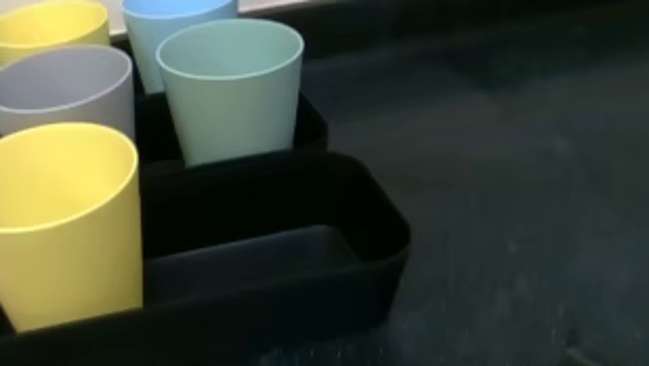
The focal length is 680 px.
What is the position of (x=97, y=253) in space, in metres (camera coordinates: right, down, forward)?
(-0.087, 0.027, 0.253)

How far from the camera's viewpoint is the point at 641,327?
0.319 metres

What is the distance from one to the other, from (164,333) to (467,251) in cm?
16.1

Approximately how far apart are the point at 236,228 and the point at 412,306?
3.81 inches

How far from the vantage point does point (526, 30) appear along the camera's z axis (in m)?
0.607

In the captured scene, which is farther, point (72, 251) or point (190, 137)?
point (190, 137)

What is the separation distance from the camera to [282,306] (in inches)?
11.38

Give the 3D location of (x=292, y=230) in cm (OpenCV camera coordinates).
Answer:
(-1.8, 2.5, 37.0)

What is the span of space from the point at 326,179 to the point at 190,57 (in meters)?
0.113

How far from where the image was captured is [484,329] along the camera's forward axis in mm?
316

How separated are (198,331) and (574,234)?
0.643 feet

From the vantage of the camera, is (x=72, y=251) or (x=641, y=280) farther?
(x=641, y=280)

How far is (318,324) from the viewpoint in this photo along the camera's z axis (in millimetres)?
303

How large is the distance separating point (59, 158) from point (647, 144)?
1.109 feet

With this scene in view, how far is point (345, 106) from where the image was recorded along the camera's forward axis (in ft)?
1.606

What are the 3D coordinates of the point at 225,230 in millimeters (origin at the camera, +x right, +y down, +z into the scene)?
(-53, 25, 358)

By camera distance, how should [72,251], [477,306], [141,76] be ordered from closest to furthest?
1. [72,251]
2. [477,306]
3. [141,76]

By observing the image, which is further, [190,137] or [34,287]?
[190,137]

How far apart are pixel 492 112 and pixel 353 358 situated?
0.786ft

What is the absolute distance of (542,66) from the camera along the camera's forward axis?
0.548 meters

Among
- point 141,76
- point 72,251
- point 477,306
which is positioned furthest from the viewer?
point 141,76

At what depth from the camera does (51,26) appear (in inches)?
17.92

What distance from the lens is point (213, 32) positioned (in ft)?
1.308
